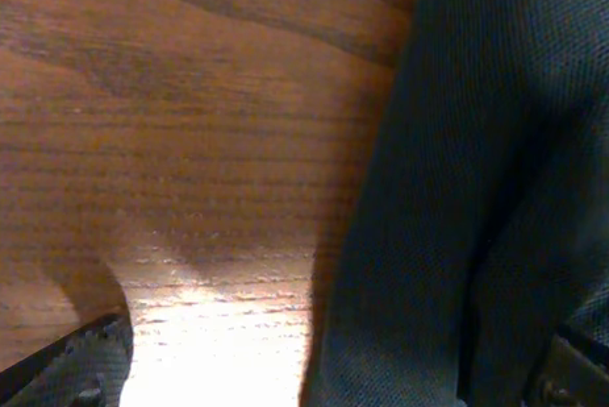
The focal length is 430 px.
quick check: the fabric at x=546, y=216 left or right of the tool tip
The fabric at x=546, y=216? right.
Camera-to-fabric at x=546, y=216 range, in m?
0.099 metres.
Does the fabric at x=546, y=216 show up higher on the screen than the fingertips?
Yes.
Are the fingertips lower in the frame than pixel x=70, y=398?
No.
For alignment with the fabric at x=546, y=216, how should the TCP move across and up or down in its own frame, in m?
Shift 0.054 metres right and 0.021 metres up.
